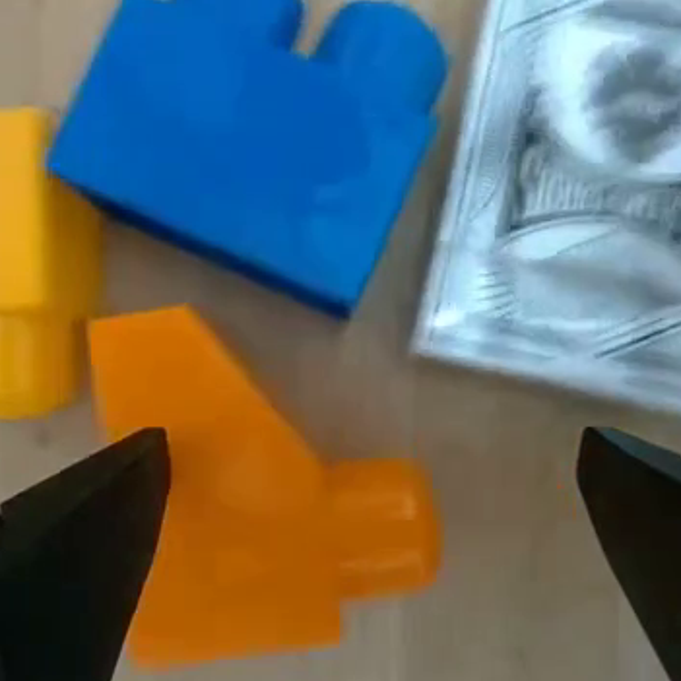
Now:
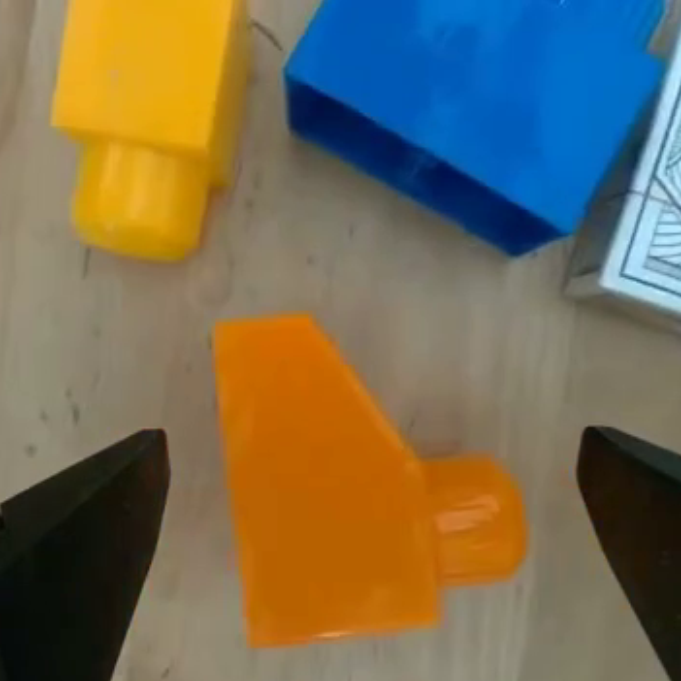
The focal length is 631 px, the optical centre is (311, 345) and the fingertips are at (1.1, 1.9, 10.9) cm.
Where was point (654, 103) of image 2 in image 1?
[446, 154]
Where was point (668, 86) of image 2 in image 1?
[461, 137]
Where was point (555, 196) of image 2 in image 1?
[340, 265]
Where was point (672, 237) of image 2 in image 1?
[489, 290]
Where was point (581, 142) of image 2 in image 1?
[357, 207]
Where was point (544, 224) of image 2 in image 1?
[328, 297]
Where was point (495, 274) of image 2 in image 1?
[332, 343]
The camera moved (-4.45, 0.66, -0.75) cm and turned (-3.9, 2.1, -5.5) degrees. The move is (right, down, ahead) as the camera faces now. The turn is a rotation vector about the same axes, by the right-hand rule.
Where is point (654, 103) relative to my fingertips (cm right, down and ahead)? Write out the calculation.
Match in image 1: (446, 154)
Lens distortion: small
With the camera's turn undone = (446, 154) rotated by (3.9, -2.1, 5.5) degrees = (445, 121)
Disparity in x = 445 − 654 = -209 px
Pixels from centre = 445 − 311 = 134 px
Depth = (focal length × move right − pixels from centre × move ahead) / disparity = (631 × (-4.45) − 134 × (-0.75)) / (-209) = (-2807.95 − (-100.5)) / (-209) = -2707.45 / (-209) = 13.0 cm
Right of the camera = (x − centre x) × depth / focal length = (654 − 311) × 13.0 / 631 = 7.1 cm
Down from the camera = (y − centre y) × depth / focal length = (103 − 345) × 13.0 / 631 = -5.0 cm
From the fingertips = (right, down, depth) − fingertips = (7.1, -5.0, 13.0) − (1.1, 1.9, 10.9) = (6.0, -6.9, 2.1) cm
Between the fingers? no
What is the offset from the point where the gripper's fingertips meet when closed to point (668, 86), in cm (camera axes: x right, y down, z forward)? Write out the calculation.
Match in image 1: (461, 137)
Lens distortion: small
With the camera's turn undone = (461, 137) rotated by (3.9, -2.1, 5.5) degrees = (462, 105)
Disparity in x = 462 − 668 = -206 px
Pixels from centre = 462 − 311 = 151 px
Depth = (focal length × move right − pixels from centre × move ahead) / disparity = (631 × (-4.45) − 151 × (-0.75)) / (-206) = (-2807.95 − (-113.25)) / (-206) = -2694.7 / (-206) = 13.1 cm
Right of the camera ≈ 7.5 cm
Down from the camera ≈ -5.5 cm
From the fingertips = (right, down, depth) − fingertips = (7.5, -5.5, 13.1) − (1.1, 1.9, 10.9) = (6.4, -7.4, 2.2) cm
Between the fingers? no
